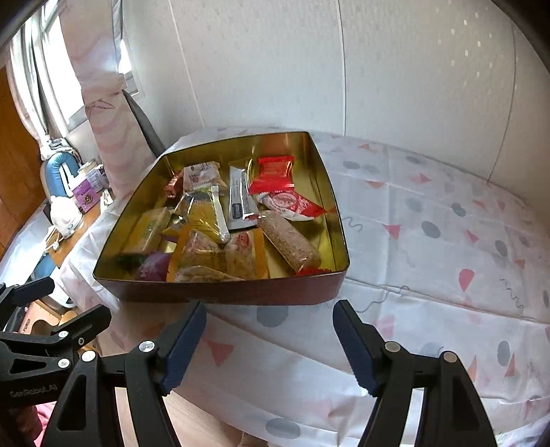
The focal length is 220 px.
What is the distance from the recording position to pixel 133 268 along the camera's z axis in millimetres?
241

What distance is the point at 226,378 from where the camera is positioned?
5.71 inches

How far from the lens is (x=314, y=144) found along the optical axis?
0.30 meters

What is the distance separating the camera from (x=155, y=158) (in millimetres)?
570

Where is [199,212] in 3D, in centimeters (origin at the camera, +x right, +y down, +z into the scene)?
(-8.9, -1.4, 24.6)

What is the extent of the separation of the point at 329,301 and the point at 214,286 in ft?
0.35

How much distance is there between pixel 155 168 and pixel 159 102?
1.305 ft

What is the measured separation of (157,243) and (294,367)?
0.740 feet

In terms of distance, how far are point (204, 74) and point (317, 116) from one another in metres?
0.31

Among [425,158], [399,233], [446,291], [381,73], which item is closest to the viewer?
[446,291]

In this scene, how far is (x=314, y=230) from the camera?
0.25 meters

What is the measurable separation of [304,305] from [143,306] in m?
0.18

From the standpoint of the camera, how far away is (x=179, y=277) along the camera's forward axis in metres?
0.18

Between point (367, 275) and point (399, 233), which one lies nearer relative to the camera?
point (367, 275)

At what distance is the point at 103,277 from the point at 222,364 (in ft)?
0.59

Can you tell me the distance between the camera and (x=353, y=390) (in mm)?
128

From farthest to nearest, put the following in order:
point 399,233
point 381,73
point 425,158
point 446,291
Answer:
point 425,158 → point 381,73 → point 399,233 → point 446,291

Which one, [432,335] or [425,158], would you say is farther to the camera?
[425,158]

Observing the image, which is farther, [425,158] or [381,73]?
[425,158]

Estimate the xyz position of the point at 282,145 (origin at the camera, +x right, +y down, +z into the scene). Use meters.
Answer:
(0.013, -0.137, 0.366)

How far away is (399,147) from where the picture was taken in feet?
1.33

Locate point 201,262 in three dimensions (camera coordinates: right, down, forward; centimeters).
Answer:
(-6.9, 3.6, 19.2)

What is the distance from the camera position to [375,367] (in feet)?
0.19
